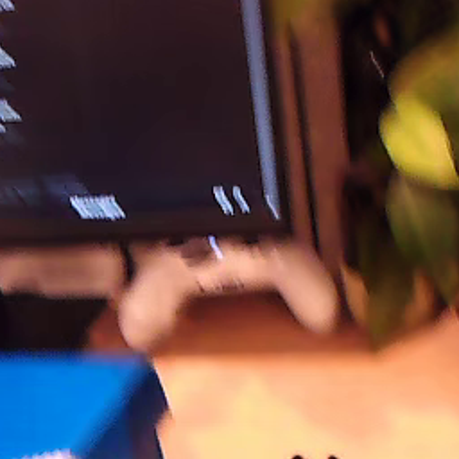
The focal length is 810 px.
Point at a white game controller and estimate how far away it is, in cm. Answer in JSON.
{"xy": [208, 268], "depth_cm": 60.0}
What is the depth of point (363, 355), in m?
0.55
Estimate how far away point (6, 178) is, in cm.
47.1
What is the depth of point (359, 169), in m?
0.54
